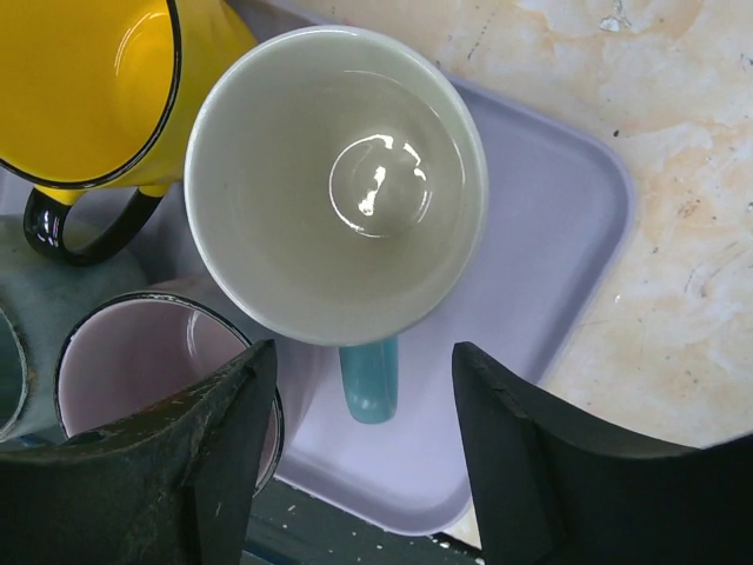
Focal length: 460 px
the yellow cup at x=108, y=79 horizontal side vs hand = Left
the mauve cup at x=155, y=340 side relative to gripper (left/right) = Left
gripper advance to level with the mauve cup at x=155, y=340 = 36 millimetres
